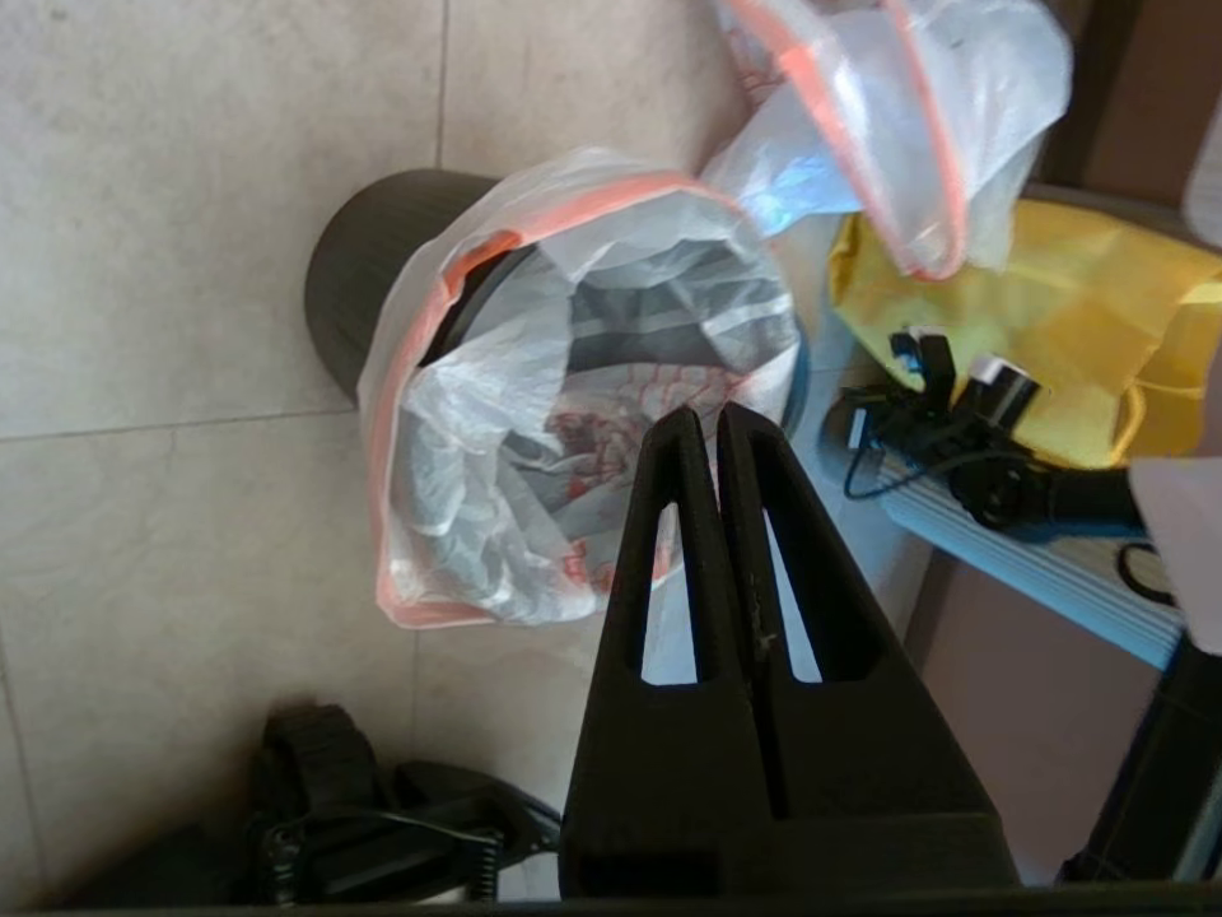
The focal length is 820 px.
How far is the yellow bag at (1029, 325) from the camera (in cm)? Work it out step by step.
Physical span ≈ 36.3 cm
Opposite edges: (829, 278), (1209, 369)
Apparent span = √((1209 − 829)² + (369 − 278)²) = 391 px
Depth = focal length × physical span ÷ apparent span = 820 × 36.3 ÷ 391 = 76.1 cm
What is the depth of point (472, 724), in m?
0.87
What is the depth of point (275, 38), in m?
0.53
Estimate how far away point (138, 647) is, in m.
0.63
